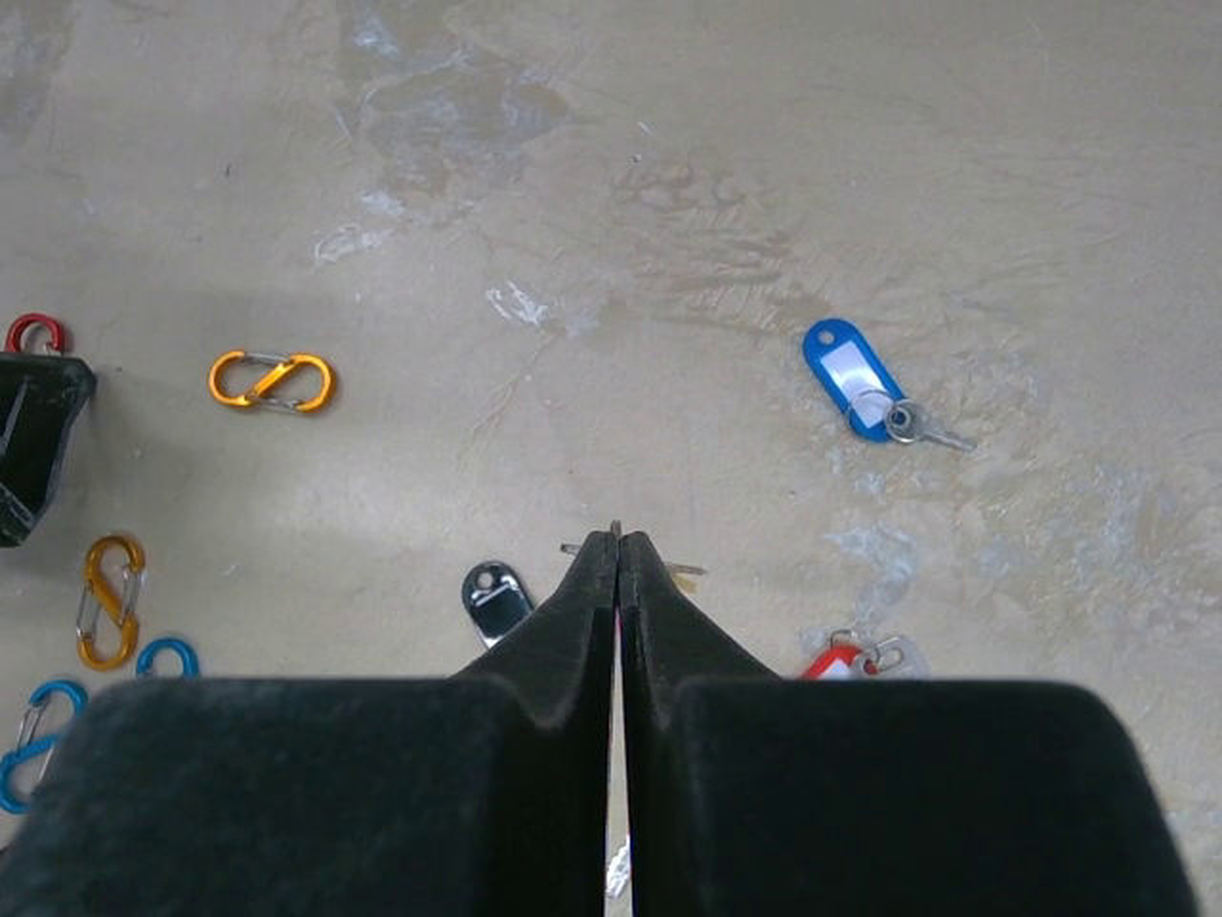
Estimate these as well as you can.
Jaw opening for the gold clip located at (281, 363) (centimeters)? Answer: 2.0 centimeters
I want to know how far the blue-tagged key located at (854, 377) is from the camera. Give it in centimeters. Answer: 26.5 centimeters
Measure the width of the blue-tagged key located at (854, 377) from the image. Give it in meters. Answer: 0.022 meters
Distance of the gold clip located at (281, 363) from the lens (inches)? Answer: 11.4 inches
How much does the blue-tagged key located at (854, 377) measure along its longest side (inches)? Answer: 1.7 inches
